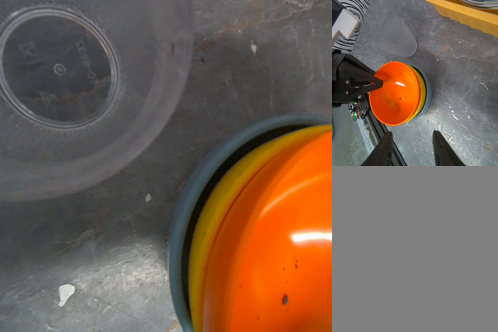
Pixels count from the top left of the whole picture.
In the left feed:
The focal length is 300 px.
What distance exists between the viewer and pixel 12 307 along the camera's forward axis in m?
0.150

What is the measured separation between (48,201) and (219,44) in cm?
10.7

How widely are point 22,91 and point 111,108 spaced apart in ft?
0.113

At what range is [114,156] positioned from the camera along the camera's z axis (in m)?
0.150

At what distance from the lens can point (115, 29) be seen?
0.145m

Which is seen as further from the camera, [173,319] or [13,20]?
[173,319]

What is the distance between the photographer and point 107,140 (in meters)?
0.149

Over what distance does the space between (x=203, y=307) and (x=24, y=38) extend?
0.121 metres

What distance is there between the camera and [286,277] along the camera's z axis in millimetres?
131

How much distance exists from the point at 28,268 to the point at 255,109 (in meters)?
0.131

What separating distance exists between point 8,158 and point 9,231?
1.15 inches

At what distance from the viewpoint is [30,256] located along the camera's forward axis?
14.9cm

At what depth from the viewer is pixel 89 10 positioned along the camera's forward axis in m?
0.142

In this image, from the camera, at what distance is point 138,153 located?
152mm

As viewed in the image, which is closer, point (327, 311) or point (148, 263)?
point (327, 311)

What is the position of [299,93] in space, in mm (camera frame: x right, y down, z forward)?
(79, -40, 164)

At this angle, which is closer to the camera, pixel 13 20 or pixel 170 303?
pixel 13 20

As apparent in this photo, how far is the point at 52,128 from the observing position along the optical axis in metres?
0.145

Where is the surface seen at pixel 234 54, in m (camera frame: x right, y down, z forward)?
(0.037, -0.054, 0.155)

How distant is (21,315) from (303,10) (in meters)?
0.202

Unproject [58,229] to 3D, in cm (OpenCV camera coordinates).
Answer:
(-4.6, 2.7, 15.0)
